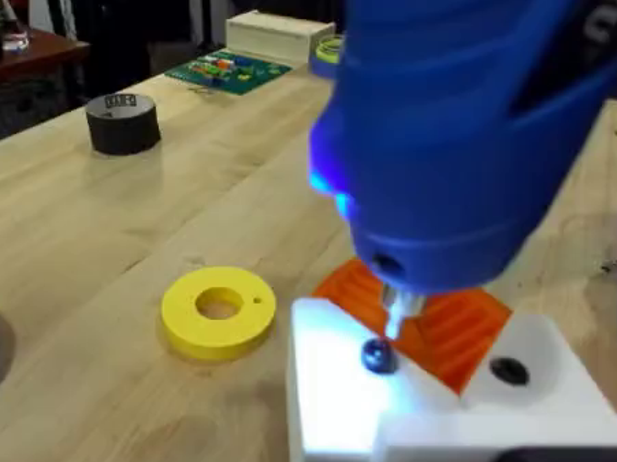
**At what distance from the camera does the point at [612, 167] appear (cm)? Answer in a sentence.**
The distance between the lens and the point at [612, 167] is 65.8 centimeters.

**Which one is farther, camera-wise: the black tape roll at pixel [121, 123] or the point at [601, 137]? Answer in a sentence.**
Ranking the black tape roll at pixel [121, 123] and the point at [601, 137] by depth, the farther comes out as the point at [601, 137].

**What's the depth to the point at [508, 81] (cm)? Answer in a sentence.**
The point at [508, 81] is at a depth of 8.5 centimeters.

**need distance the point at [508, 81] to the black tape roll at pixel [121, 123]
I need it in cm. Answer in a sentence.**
The black tape roll at pixel [121, 123] lies at a distance from the point at [508, 81] of about 56.6 centimeters.

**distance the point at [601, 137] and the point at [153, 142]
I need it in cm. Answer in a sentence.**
The segment joining the point at [601, 137] and the point at [153, 142] has a length of 61.6 centimeters.

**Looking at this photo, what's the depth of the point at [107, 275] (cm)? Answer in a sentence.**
The point at [107, 275] appears at a camera distance of 42.0 centimeters.

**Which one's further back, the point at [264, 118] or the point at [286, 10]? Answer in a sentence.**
Of the point at [264, 118] and the point at [286, 10], the one sitting further away is the point at [286, 10].

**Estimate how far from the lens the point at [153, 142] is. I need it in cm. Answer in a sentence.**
The distance from the camera to the point at [153, 142] is 62.5 centimeters.

